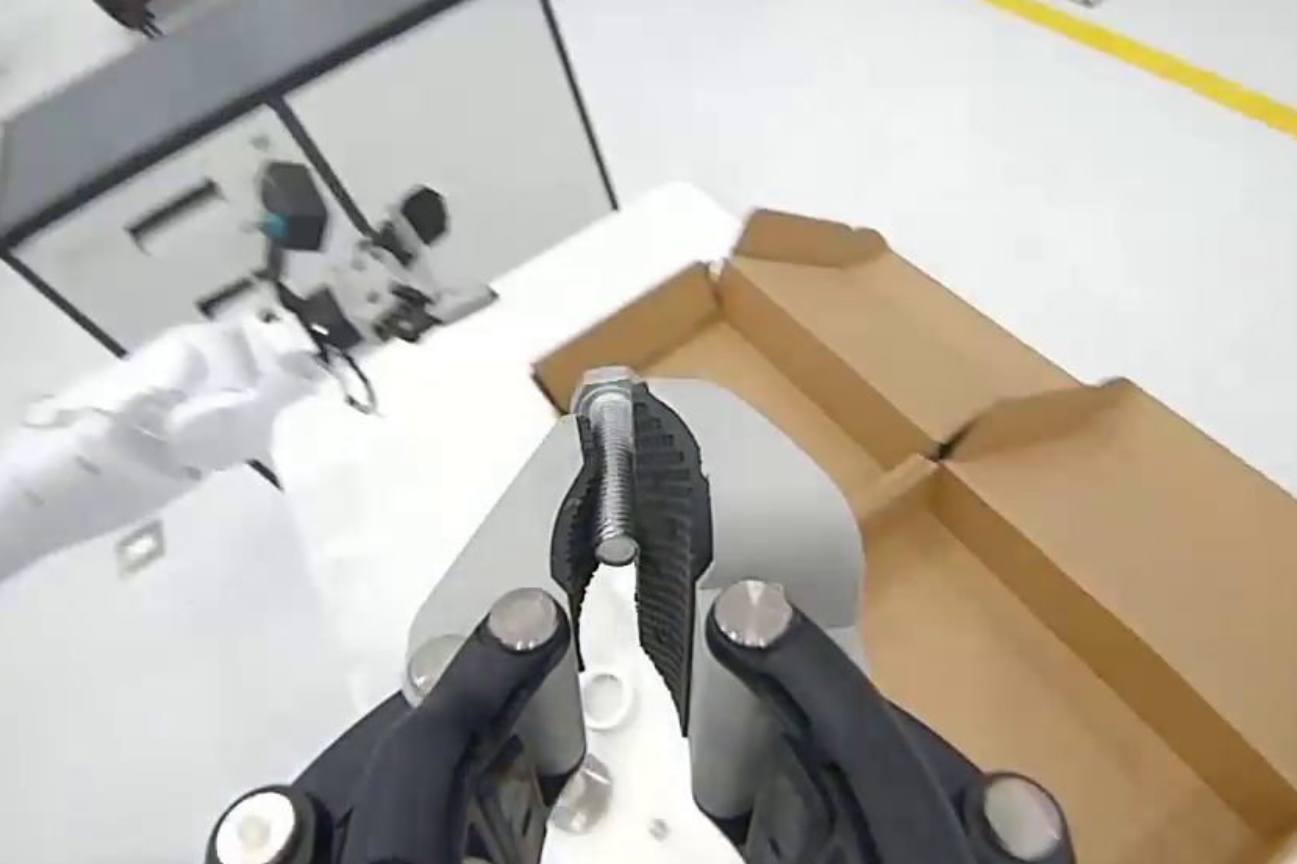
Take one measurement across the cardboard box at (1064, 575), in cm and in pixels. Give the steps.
Physical span ≈ 65.9 cm
Edge pixels: (753, 219), (1294, 839)
Apparent span = sqrt((1294 - 753)^2 + (839 - 219)^2) = 823 px
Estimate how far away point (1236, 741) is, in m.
0.434
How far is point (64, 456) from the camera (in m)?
0.529
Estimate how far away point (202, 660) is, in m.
1.532
